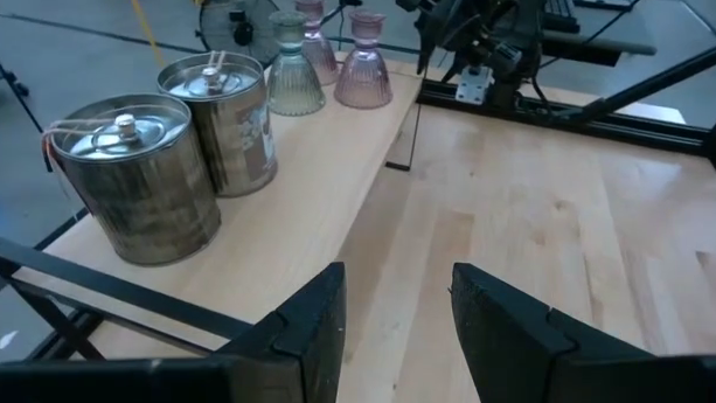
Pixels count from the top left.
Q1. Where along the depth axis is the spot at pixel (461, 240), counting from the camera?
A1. ~48.5 centimetres

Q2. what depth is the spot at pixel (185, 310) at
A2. ~19.6 centimetres

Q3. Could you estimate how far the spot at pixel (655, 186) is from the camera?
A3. ~58.6 centimetres

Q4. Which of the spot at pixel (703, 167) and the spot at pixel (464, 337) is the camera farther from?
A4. The spot at pixel (703, 167)

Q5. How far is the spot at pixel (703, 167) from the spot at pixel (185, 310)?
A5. ~80.9 centimetres

